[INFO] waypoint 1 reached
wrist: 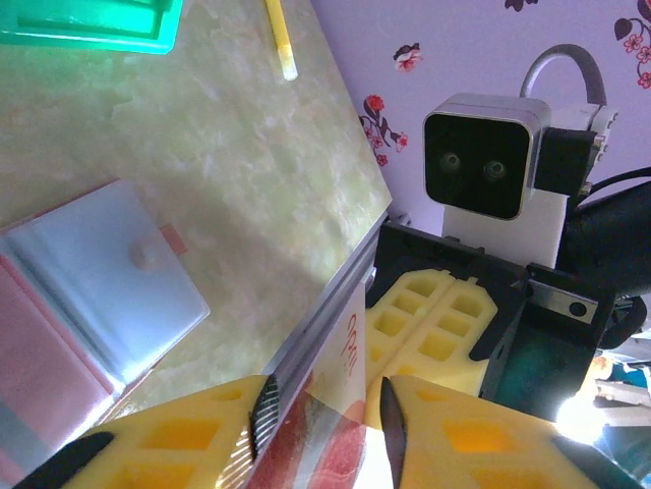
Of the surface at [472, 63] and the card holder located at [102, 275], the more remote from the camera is the surface at [472, 63].
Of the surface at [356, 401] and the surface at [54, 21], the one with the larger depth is the surface at [54, 21].
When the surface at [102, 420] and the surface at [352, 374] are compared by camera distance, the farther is the surface at [102, 420].
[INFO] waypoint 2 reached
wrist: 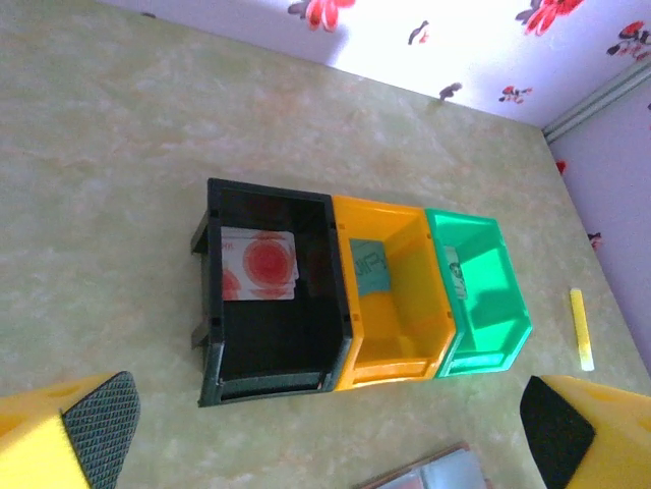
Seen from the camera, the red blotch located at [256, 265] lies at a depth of 0.40 m.
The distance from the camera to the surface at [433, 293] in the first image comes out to 0.15 m.
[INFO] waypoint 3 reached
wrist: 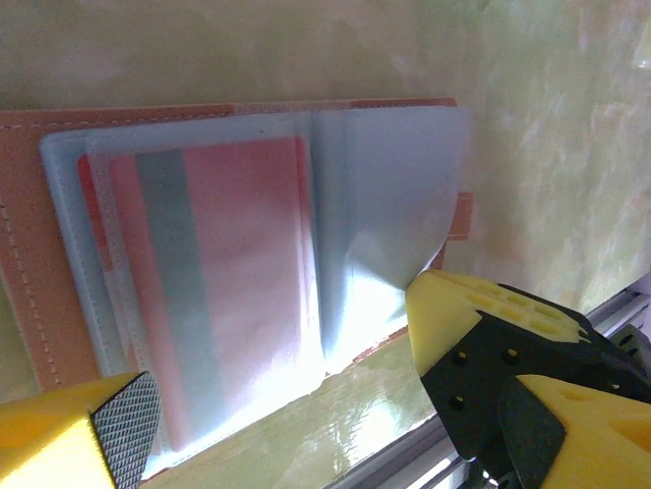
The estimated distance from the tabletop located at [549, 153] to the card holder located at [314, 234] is 0.19 m.
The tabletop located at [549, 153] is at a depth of 0.24 m.
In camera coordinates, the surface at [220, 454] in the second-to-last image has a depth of 0.33 m.
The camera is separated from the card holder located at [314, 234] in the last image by 0.13 m.
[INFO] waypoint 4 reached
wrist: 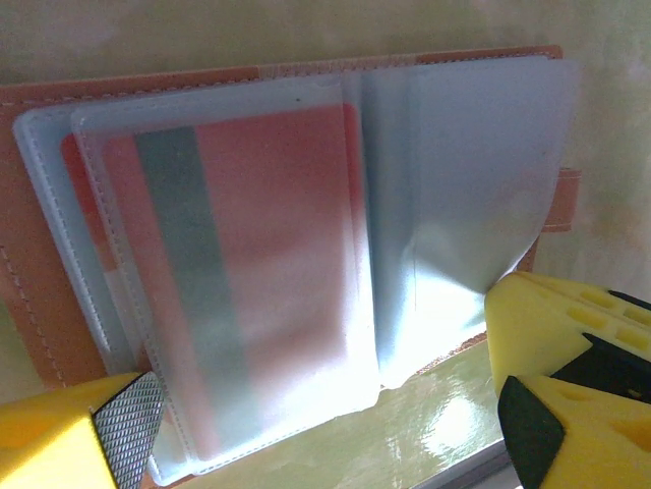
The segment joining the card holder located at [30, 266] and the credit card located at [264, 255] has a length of 0.05 m.
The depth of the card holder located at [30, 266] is 0.08 m.
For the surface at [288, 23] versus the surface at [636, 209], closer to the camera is the surface at [288, 23].
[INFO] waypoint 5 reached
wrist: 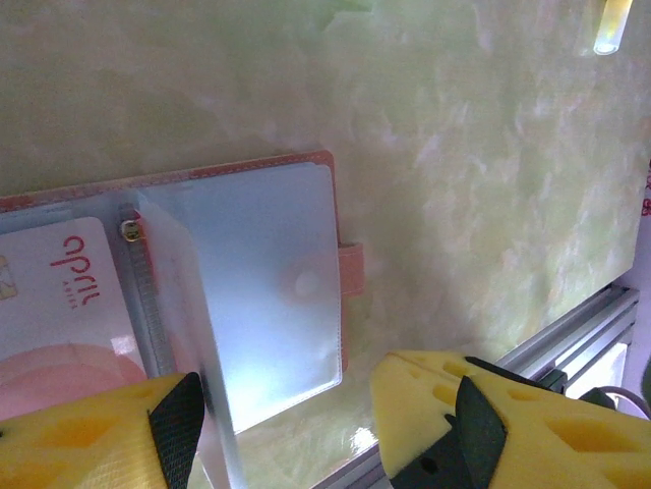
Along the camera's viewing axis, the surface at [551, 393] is 0.08 m out.
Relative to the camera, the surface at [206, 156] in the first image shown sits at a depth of 0.32 m.
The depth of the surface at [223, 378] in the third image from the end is 0.12 m.
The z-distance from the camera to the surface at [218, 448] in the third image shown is 0.14 m.
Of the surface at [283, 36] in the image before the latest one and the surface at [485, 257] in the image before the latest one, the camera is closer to the surface at [283, 36] in the image before the latest one.
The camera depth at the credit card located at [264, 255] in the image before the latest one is 0.09 m.
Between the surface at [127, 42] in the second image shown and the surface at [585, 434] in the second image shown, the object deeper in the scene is the surface at [127, 42] in the second image shown.
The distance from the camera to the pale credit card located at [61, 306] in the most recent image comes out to 0.11 m.
